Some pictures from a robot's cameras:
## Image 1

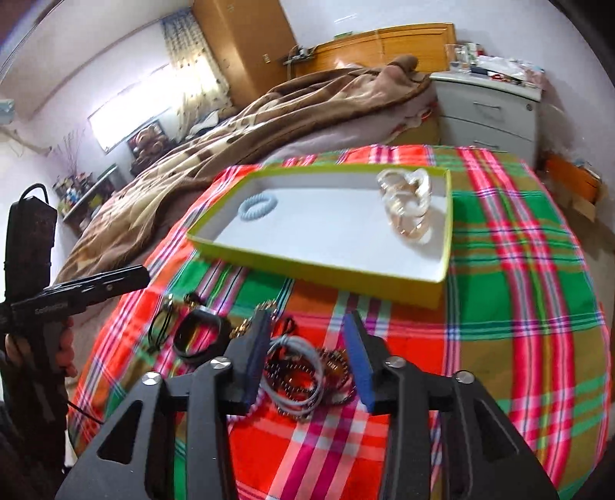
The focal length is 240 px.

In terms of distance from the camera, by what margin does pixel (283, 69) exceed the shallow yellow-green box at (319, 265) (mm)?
The extra depth of pixel (283, 69) over the shallow yellow-green box at (319, 265) is 1380 mm.
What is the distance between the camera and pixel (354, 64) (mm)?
Pixel (354, 64) sits 1077 mm from the camera.
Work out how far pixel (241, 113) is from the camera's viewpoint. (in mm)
Seen from the camera, pixel (241, 113) lies at a depth of 1177 mm.
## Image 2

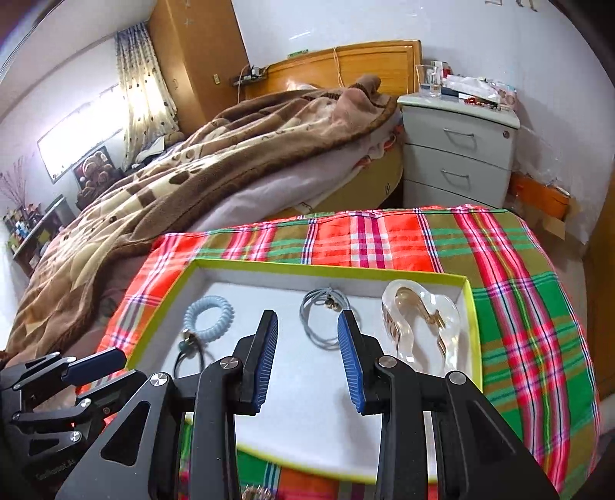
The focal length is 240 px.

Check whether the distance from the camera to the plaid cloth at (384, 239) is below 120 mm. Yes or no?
no
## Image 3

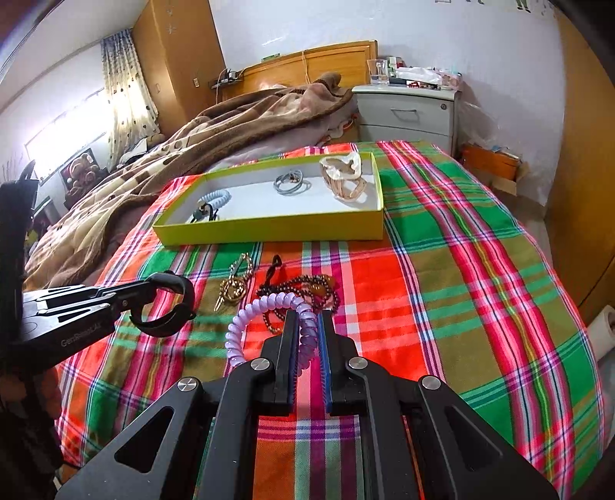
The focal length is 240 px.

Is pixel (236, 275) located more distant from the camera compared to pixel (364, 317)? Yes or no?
yes
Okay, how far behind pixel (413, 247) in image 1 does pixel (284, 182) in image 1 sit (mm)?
Seen from the camera, pixel (284, 182) in image 1 lies further off than pixel (413, 247) in image 1 by about 136 mm.
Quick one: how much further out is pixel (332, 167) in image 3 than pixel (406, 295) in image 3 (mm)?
The additional distance from the camera to pixel (332, 167) in image 3, beyond pixel (406, 295) in image 3, is 100 mm.
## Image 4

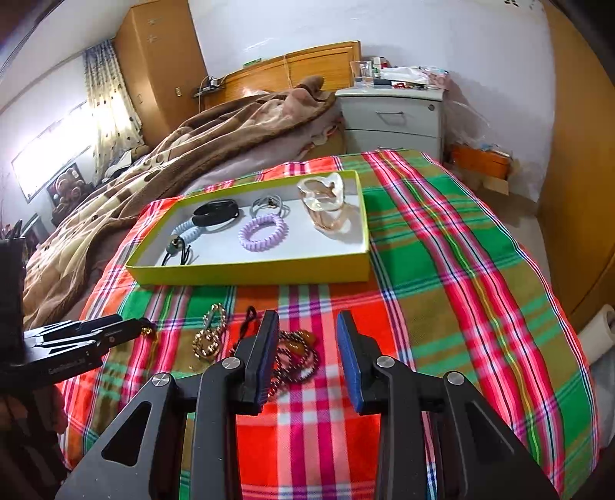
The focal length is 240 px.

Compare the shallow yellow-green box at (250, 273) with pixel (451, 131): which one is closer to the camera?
Comparing the shallow yellow-green box at (250, 273) and pixel (451, 131), the smaller distance from the camera belongs to the shallow yellow-green box at (250, 273).
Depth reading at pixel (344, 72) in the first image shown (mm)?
In camera coordinates, pixel (344, 72) in the first image shown has a depth of 1016 mm.
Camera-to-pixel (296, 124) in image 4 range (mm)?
The picture puts pixel (296, 124) in image 4 at a depth of 656 mm.
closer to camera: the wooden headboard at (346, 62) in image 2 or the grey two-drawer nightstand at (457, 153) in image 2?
The nearer to the camera, of the wooden headboard at (346, 62) in image 2 and the grey two-drawer nightstand at (457, 153) in image 2, is the grey two-drawer nightstand.
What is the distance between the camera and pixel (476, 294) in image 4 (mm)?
From the lens, pixel (476, 294) in image 4 is about 156 mm away.
